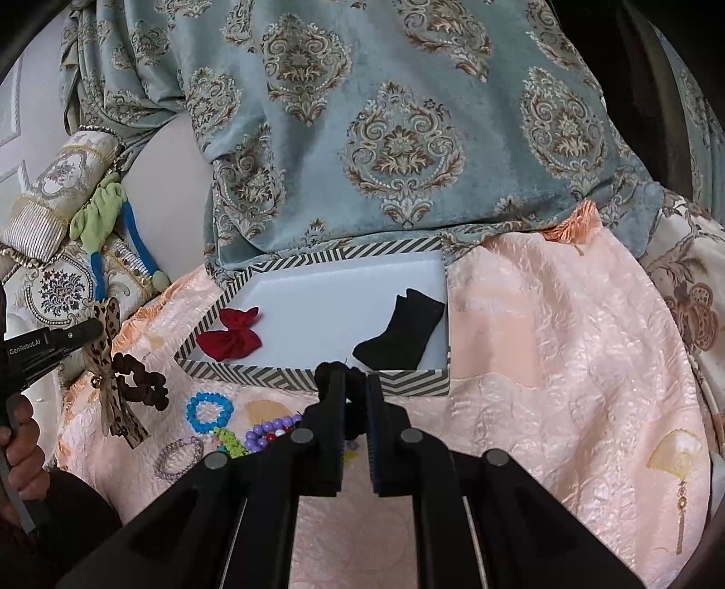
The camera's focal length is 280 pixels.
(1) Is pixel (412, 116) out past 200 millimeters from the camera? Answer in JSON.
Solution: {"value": true}
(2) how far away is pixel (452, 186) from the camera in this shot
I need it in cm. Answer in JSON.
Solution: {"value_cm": 38.3}
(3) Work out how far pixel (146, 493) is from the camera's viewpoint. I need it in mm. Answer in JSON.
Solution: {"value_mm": 179}
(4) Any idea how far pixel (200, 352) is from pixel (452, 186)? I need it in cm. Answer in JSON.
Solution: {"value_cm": 45.2}
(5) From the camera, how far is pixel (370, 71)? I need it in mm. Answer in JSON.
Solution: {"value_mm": 359}
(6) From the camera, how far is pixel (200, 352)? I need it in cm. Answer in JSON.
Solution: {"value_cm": 35.2}
